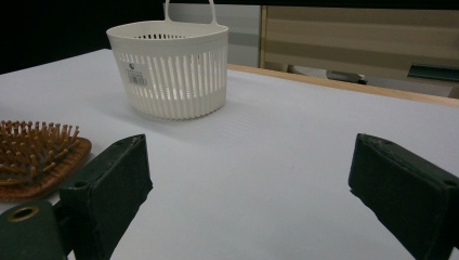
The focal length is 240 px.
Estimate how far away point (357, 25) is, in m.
1.18
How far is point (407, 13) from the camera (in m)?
1.06
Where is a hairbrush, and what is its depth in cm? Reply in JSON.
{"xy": [44, 151], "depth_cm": 21.0}
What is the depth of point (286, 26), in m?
1.35
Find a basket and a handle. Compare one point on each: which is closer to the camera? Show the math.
Basket: at (171, 53), depth ≈ 25.0 cm
Handle: at (214, 23), depth ≈ 31.0 cm
Depths: 25.0 < 31.0
Answer: basket
